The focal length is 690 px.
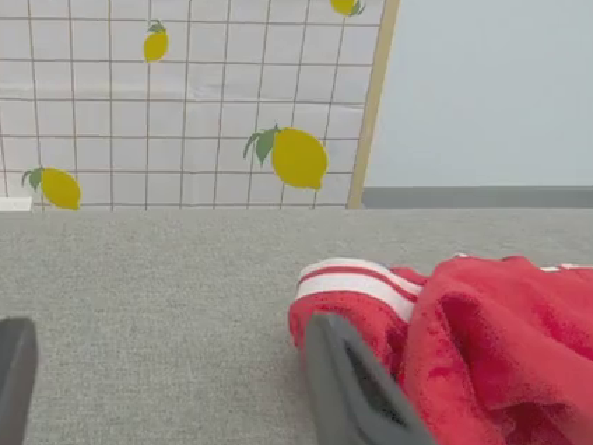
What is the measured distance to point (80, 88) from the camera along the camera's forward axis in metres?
0.873

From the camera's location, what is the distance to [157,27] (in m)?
0.867

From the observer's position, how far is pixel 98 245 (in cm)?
38.4

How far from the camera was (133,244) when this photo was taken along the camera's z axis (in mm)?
393

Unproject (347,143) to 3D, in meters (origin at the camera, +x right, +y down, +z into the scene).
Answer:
(0.067, -0.111, 1.006)

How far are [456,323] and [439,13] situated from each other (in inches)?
39.57

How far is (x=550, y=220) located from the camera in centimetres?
50.9

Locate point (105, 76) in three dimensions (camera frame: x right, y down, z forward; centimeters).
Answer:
(-24.7, -19.4, 87.6)

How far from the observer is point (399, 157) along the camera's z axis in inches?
49.63

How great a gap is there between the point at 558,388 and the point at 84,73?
2.515 feet

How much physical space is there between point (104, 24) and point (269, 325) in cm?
64.0

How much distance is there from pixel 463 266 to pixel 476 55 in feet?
3.277

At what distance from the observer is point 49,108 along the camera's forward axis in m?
0.874

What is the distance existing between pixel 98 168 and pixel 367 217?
55.7cm

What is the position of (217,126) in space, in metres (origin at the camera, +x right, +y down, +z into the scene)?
(-0.109, -0.133, 0.948)

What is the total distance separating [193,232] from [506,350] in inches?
9.00

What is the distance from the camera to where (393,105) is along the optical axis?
1208 millimetres

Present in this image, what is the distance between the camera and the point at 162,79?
898mm
